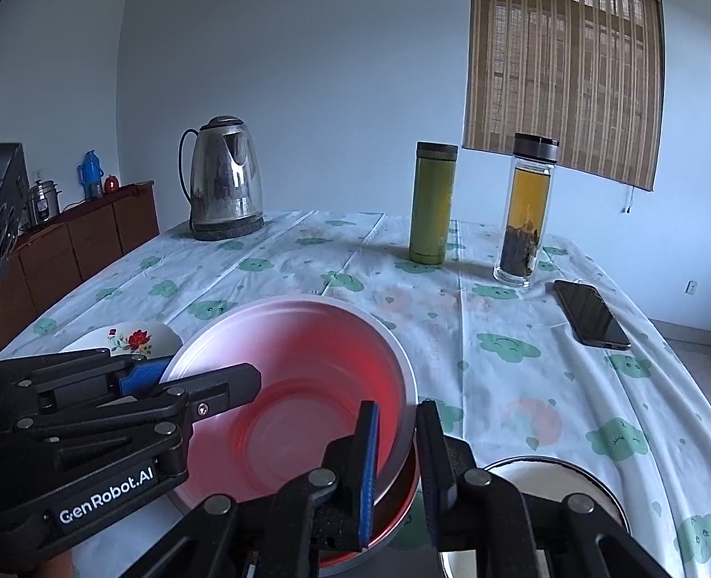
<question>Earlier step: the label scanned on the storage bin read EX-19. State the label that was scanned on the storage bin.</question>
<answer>The storage bin's label read EX-19.</answer>
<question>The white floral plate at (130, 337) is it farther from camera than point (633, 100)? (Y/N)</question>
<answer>N</answer>
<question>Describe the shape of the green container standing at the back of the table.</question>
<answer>A tall, upright cylinder.</answer>
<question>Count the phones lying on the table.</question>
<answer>There is one phone on the table.</answer>
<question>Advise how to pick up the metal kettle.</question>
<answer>Hold its handle and keep upright.</answer>
